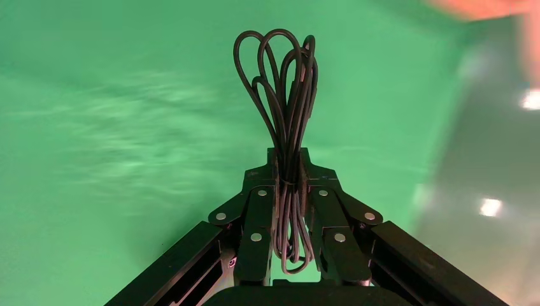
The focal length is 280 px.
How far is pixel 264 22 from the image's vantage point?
262mm

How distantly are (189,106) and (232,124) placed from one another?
0.144 ft

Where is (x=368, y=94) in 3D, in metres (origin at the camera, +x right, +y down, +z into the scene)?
(0.109, -0.069, 0.312)

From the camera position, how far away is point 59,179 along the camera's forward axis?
0.801 feet

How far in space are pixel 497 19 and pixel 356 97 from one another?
8.28 inches

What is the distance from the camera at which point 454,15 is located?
0.318 metres

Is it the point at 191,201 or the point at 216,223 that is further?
the point at 191,201

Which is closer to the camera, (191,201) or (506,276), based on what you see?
(191,201)

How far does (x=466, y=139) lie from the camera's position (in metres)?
0.371

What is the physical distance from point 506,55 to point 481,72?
4.3cm

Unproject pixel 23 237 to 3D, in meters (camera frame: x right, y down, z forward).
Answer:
(-0.222, 0.073, 0.247)

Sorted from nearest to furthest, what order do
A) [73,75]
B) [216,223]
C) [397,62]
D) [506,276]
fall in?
[216,223] < [73,75] < [397,62] < [506,276]

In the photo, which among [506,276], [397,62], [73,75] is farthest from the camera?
[506,276]

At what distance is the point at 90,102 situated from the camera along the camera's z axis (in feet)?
0.776

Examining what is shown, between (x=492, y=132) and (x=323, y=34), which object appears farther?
(x=492, y=132)

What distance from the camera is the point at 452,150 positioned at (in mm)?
369

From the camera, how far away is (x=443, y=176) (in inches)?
14.79

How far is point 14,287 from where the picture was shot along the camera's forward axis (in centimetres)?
25.4

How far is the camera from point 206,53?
0.254 meters

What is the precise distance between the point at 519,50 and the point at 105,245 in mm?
542

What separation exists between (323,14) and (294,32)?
0.116 feet

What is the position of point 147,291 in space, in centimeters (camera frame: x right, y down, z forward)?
(-3.2, 3.5, 7.1)
